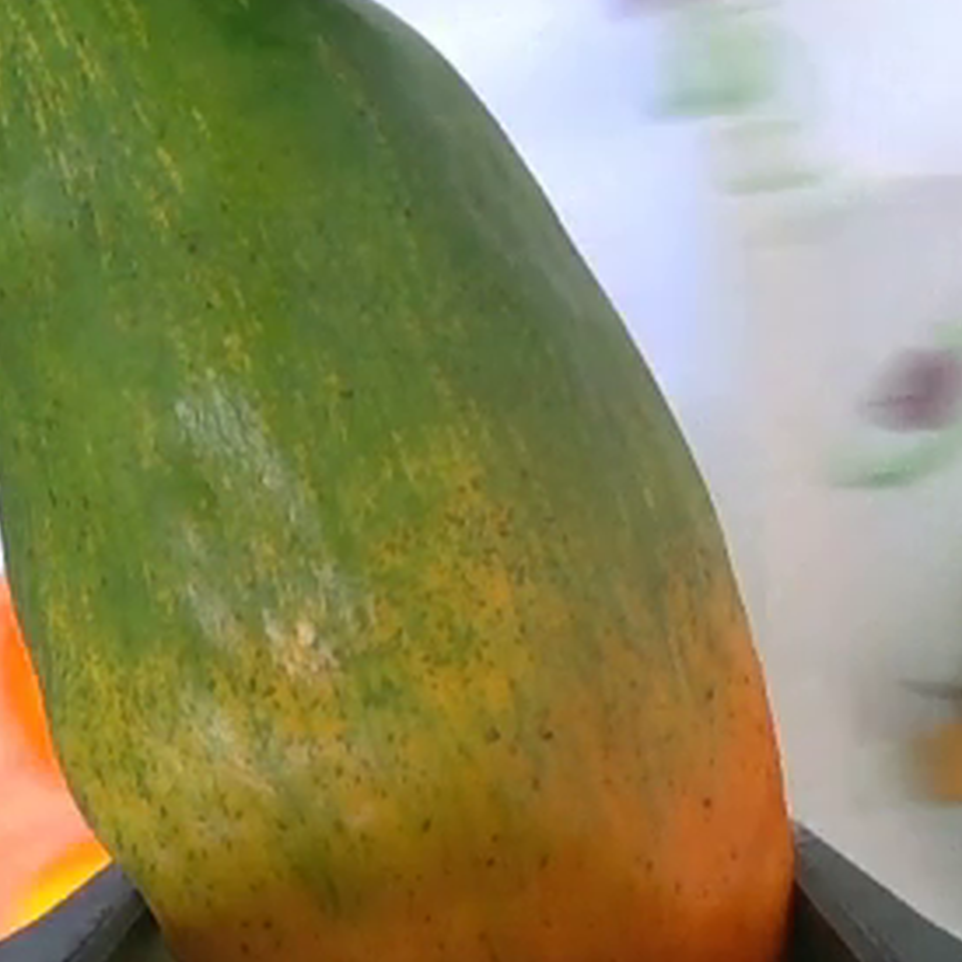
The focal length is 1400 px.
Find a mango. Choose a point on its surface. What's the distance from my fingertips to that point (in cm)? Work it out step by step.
Where the fingertips would meet: pixel (484, 821), depth ≈ 14.9 cm
Mango: pixel (348, 536), depth ≈ 9.6 cm
Forward = object depth - fingertip depth = 9.6 - 14.9 = -5.3 cm
Right of the fingertips ≈ -0.9 cm
Down from the fingertips ≈ -2.5 cm
Straight-line distance = √(forward² + right² + down²) = √((-5.3)² + (-0.9)² + (-2.5)²) = 5.9 cm
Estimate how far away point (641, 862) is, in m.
0.104
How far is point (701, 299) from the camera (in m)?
0.380
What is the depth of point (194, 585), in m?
0.098
